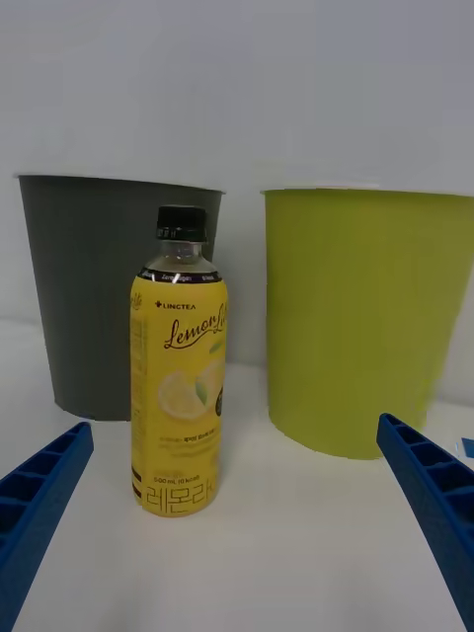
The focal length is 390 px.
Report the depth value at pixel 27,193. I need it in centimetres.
32.7
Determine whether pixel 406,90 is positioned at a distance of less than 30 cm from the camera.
No.
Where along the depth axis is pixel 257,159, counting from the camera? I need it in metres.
0.473
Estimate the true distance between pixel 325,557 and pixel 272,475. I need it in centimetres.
8.3
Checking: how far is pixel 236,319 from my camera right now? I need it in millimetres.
546
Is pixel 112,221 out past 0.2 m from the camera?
Yes.
